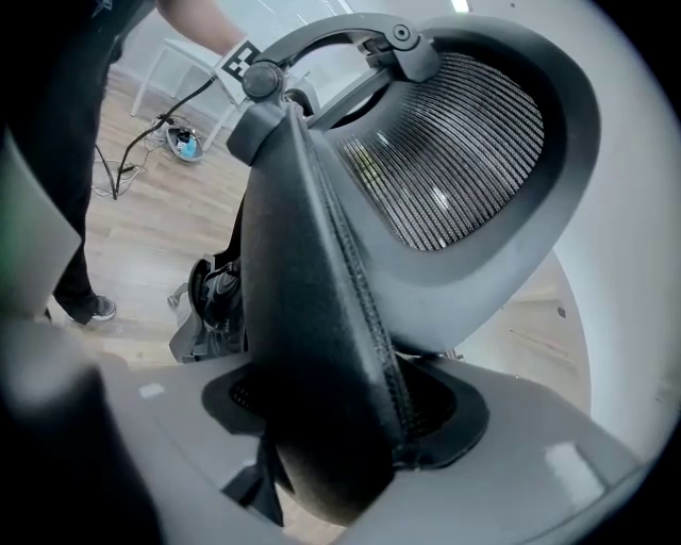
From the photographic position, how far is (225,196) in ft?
3.96

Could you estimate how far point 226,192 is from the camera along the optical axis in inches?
48.47

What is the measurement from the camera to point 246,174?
1.55 meters

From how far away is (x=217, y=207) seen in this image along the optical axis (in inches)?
43.53

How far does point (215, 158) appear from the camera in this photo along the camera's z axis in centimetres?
123.2

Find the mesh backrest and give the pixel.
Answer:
[448,160]
